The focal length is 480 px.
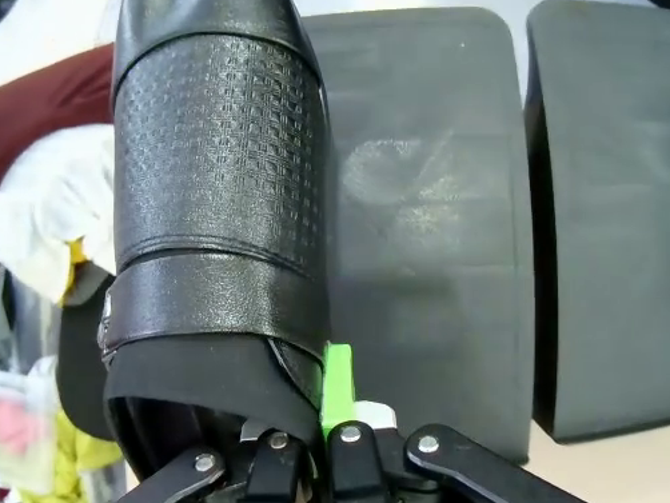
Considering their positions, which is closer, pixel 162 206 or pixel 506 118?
pixel 162 206

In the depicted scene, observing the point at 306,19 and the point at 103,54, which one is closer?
the point at 306,19

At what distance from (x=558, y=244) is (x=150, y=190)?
201 millimetres

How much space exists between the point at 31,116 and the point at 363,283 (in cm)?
61.9

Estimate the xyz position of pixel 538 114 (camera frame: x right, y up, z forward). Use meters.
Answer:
(0.113, 0.075, 0.244)

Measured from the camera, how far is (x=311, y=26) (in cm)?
24.9

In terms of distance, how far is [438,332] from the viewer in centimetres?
24.2

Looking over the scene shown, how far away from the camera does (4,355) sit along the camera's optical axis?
1163 mm

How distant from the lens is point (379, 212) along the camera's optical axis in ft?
0.803

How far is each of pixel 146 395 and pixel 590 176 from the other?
23.3cm

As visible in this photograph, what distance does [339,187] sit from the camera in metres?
0.247

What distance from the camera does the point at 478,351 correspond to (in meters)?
0.240

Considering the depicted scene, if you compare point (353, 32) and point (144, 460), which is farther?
point (353, 32)

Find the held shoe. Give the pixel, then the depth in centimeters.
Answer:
[219,179], 12.4 centimeters

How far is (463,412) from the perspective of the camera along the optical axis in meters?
0.241

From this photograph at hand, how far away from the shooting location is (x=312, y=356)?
126 millimetres

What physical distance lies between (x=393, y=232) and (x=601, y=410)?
15.5 centimetres

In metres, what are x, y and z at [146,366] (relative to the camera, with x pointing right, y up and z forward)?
(-0.045, -0.028, 0.109)
